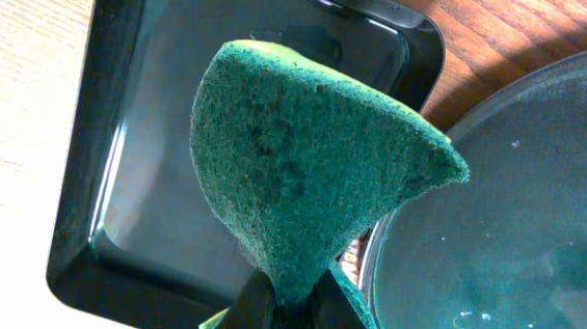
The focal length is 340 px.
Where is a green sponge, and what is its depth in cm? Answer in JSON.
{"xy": [299, 167], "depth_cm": 7.2}
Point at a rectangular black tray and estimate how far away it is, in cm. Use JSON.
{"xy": [123, 177], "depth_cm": 25.4}
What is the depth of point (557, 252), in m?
0.260
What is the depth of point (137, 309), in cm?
26.4
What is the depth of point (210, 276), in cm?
28.2
